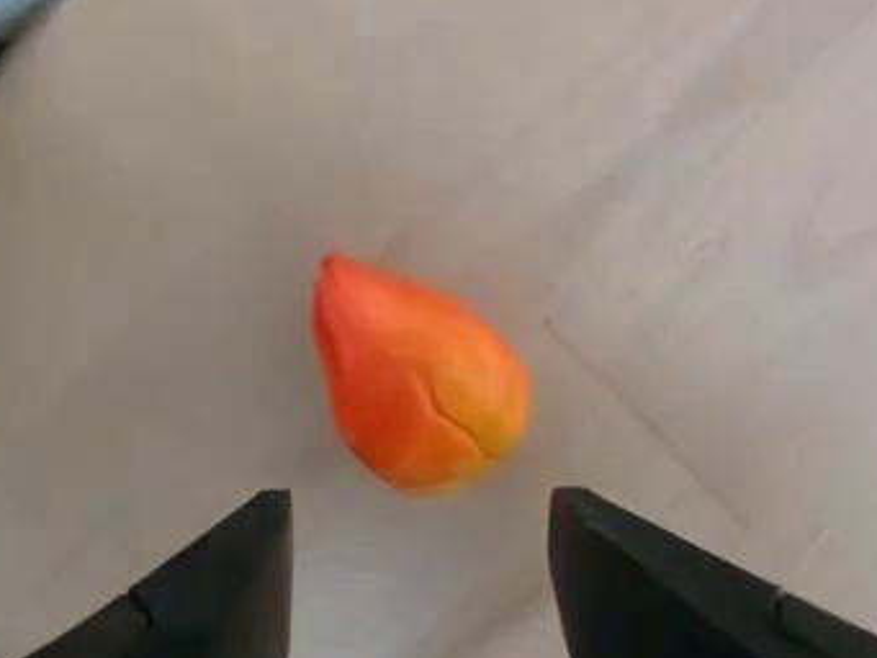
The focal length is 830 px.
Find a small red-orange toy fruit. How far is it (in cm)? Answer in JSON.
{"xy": [428, 376], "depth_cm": 10.6}
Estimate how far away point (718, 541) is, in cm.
12.6
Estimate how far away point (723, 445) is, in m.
0.125
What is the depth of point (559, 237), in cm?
12.5
